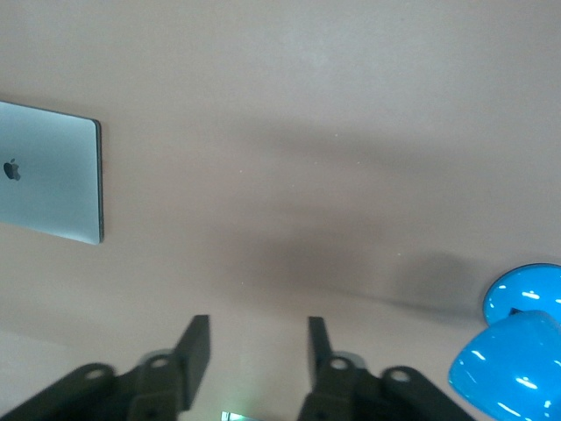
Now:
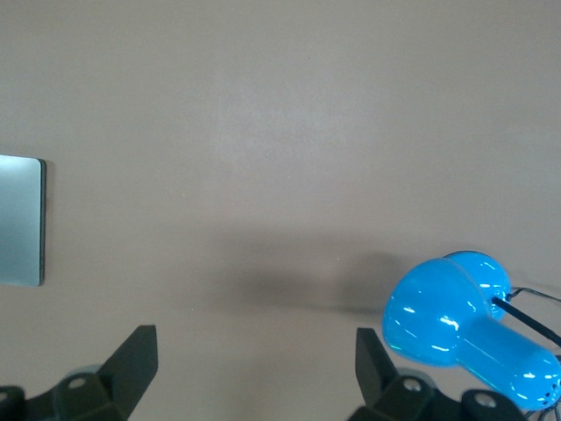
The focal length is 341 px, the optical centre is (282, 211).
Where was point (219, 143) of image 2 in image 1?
[284, 118]
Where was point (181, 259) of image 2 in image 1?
[234, 234]
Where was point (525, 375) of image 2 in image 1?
out of view
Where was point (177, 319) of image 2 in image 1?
[227, 289]
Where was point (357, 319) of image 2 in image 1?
[412, 314]
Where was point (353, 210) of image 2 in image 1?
[425, 207]
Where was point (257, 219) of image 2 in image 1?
[317, 204]
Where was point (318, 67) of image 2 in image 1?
[413, 33]
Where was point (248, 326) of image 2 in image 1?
[296, 305]
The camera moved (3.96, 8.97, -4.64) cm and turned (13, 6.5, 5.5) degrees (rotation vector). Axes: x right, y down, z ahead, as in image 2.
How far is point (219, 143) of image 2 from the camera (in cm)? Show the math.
In image 1: (284, 118)
Lens distortion: small
With the camera's turn undone = (284, 118) rotated by (-13, -6.5, -5.5) degrees = (241, 199)
Shift in y = 199 - 143 = 56 px
Pixels from centre = 199 - 211 = -12 px
Depth = (focal length * move down - pixels from centre * move ahead) / shift = (341 * 8.97 - (-12) * (-4.64)) / 56 = (3058.77 - 55.68) / 56 = 3003.09 / 56 = 53.6 cm
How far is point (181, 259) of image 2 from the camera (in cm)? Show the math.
In image 1: (234, 234)
Lens distortion: small
With the camera's turn undone = (234, 234) rotated by (-13, -6.5, -5.5) degrees = (197, 323)
Shift in y = 323 - 259 = 64 px
Pixels from centre = 323 - 211 = 112 px
Depth = (focal length * move down - pixels from centre * move ahead) / shift = (341 * 8.97 - 112 * (-4.64)) / 64 = (3058.77 - (-519.68)) / 64 = 3578.45 / 64 = 55.9 cm
